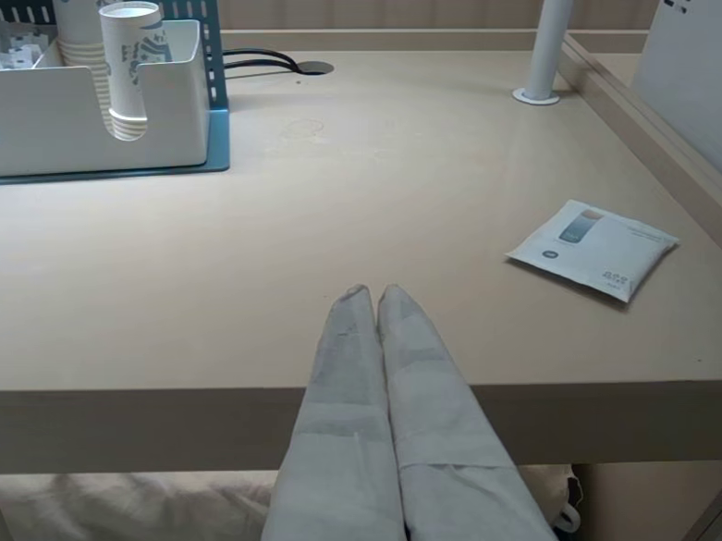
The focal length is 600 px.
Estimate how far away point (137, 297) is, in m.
0.449
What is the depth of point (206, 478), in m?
0.700
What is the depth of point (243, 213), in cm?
53.9
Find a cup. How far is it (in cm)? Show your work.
Position in the image: (131, 29)
Opposite edges: (107, 62), (171, 54)
Size in pixels = √((171 - 107)² + (62 - 54)²) = 64 px
Actual size ≈ 5.7 cm
Depth = focal length · actual size / size in pixels = 600 · 5.7 / 64 = 53.4 cm
